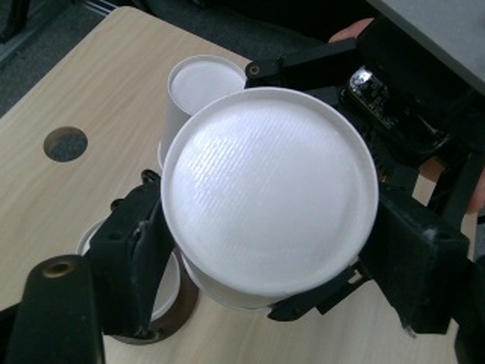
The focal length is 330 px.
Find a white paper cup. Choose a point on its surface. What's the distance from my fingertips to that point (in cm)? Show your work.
Where the fingertips would meet: pixel (260, 204), depth ≈ 11.4 cm
White paper cup: pixel (269, 184), depth ≈ 7.9 cm
Ahead = object depth - fingertip depth = 7.9 - 11.4 = -3.5 cm
Right of the fingertips ≈ -0.1 cm
Down from the fingertips ≈ -0.7 cm
Total distance = √(ahead² + right² + down²) = √((-3.5)² + (-0.1)² + (-0.7)²) = 3.6 cm
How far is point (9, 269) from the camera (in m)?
0.331
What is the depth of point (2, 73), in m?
1.176
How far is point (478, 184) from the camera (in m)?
0.142
